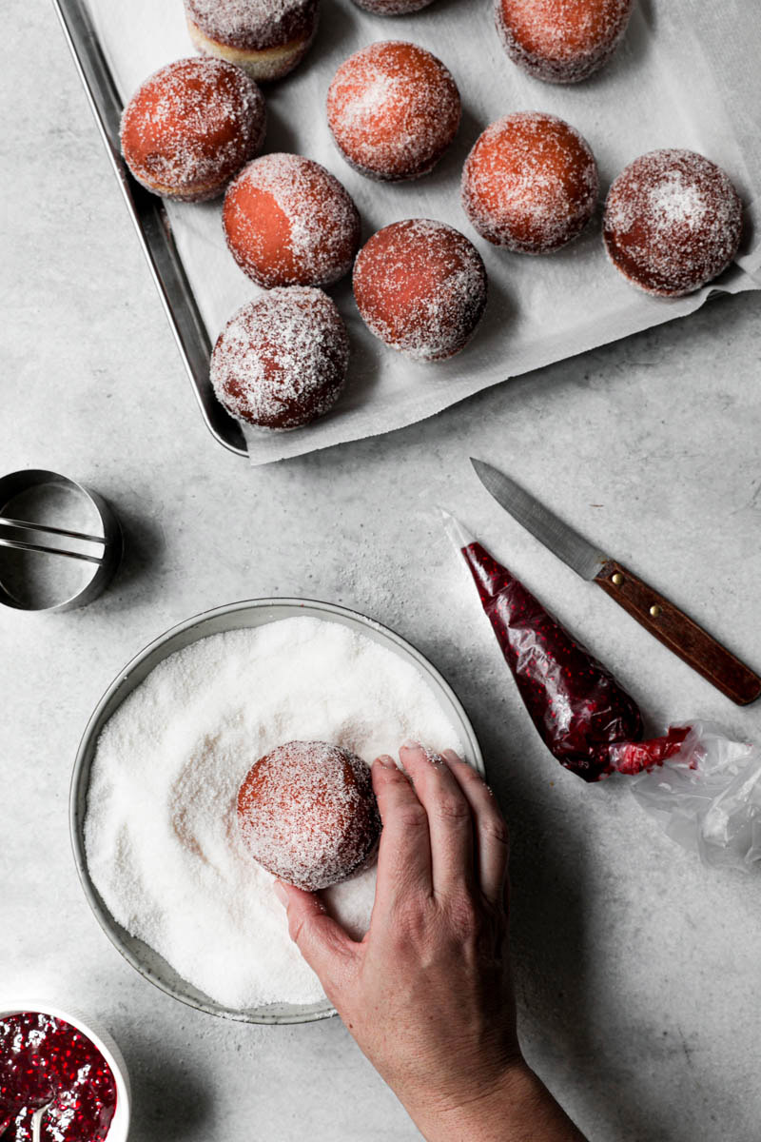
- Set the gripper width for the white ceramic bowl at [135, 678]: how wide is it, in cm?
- I'd say 21.5 cm.
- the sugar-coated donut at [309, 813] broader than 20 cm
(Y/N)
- N
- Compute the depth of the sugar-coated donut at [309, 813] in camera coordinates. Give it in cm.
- 72.7 cm.
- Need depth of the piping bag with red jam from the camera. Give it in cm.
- It's 81.7 cm away.
